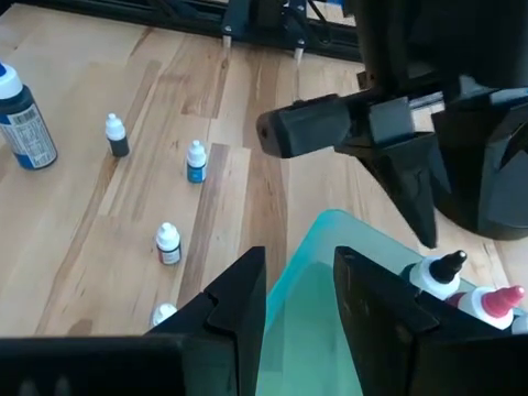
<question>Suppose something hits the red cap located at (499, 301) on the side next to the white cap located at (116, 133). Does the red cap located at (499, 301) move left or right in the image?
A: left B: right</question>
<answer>B</answer>
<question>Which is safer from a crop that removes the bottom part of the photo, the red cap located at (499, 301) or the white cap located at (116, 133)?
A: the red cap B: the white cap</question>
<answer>B</answer>
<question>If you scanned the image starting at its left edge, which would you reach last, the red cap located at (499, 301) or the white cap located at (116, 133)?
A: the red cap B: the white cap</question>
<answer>A</answer>
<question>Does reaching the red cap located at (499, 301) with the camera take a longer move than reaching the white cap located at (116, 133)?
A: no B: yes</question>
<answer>A</answer>
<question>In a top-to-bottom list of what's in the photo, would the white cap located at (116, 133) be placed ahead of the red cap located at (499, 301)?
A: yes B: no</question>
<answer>A</answer>
